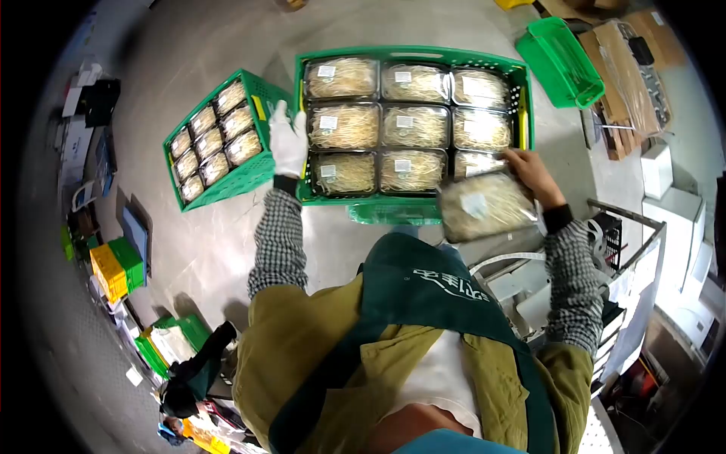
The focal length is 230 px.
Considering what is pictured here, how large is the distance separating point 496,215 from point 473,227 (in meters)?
0.047

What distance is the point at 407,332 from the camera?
0.772 ft

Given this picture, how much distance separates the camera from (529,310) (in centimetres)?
97.1

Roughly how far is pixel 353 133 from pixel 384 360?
0.474 meters

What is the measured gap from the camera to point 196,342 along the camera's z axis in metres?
1.633

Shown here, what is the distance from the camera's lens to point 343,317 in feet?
0.832

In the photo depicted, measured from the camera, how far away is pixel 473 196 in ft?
1.260

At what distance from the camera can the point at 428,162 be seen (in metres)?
0.578

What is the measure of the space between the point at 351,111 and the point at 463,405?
1.863ft

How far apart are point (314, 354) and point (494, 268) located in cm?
160.8

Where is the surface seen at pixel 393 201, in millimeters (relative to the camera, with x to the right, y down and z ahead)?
(46, -71, 581)

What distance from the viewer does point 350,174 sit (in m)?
0.599

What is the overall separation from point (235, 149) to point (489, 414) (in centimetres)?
100.8

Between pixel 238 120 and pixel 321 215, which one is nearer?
pixel 238 120

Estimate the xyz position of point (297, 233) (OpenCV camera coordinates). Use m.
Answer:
(-0.144, 0.006, 0.419)

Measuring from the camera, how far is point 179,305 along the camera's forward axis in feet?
5.041

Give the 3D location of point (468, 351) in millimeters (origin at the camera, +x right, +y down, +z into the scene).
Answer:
(96, 125, 204)

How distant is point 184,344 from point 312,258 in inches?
65.27

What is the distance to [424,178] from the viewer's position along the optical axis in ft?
1.943
